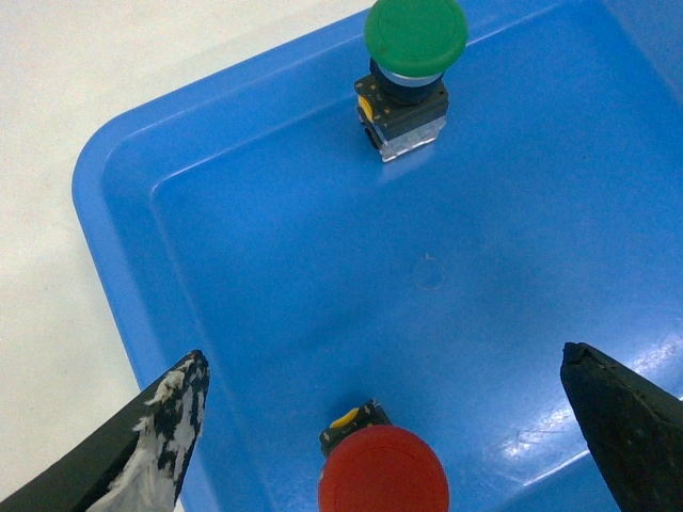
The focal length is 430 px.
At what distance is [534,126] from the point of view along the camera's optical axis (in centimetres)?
23.1

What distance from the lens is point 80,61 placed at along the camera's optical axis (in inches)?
9.57

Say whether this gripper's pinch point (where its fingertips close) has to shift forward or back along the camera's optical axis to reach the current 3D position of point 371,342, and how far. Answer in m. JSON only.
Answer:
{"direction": "forward", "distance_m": 0.107}

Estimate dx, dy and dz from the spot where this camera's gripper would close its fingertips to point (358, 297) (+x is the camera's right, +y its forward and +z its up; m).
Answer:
(-0.006, 0.111, 0.009)

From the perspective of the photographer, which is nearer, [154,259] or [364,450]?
[364,450]

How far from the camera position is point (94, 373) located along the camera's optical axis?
20.6cm

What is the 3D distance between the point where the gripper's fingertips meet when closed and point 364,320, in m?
0.109

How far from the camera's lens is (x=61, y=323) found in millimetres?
211

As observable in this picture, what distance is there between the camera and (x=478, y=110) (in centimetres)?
23.2

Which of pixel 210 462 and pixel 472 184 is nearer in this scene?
pixel 210 462

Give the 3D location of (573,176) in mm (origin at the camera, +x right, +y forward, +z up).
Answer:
(114, 224, 49)

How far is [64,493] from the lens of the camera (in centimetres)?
6.1

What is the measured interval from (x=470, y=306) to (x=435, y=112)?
9.2 cm

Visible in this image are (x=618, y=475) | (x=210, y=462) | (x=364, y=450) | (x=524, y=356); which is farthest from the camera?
(x=524, y=356)

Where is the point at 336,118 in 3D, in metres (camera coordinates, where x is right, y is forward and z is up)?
(-0.009, 0.230, 0.080)

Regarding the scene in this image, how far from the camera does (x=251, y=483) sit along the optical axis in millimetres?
186

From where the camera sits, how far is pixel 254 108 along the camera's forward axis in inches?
8.59

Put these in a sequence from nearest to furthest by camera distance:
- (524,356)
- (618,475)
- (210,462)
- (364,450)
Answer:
(618,475) → (364,450) → (210,462) → (524,356)

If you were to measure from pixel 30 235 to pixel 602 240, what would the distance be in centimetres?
29.1

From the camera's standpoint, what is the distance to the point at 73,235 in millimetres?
221

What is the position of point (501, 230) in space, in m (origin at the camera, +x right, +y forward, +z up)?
(0.074, 0.218, 0.020)

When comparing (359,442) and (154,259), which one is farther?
(154,259)

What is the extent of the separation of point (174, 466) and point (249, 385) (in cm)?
12.1

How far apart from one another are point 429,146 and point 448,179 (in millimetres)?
21

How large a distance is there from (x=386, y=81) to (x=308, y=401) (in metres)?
0.143

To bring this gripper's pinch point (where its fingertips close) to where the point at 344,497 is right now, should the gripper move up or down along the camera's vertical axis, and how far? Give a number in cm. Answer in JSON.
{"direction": "down", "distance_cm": 4.0}

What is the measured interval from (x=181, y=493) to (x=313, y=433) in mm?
59
